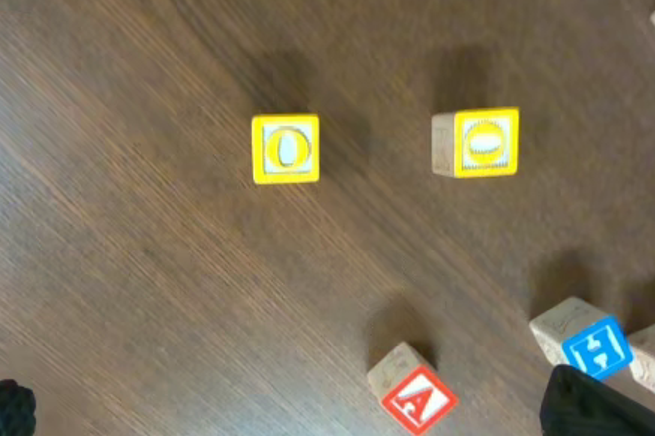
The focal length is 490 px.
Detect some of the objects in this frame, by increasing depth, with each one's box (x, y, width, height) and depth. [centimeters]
- yellow letter block: [252, 114, 67, 70], 22.3 cm
- yellow letter block: [432, 108, 87, 70], 22.5 cm
- blue letter block: [562, 316, 71, 65], 24.7 cm

